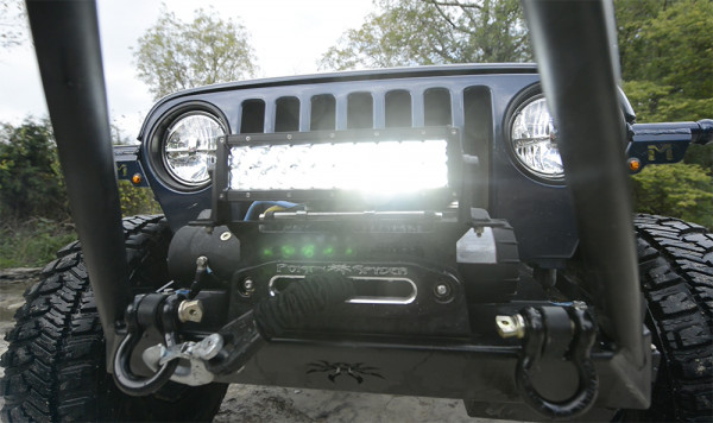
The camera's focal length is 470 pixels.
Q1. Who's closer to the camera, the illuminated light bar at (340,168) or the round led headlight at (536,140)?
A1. Measured from the camera, the closer of the illuminated light bar at (340,168) and the round led headlight at (536,140) is the illuminated light bar.

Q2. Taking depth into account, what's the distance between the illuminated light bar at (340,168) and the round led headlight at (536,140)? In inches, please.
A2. From the illuminated light bar at (340,168) to the round led headlight at (536,140) it is 16.0 in.

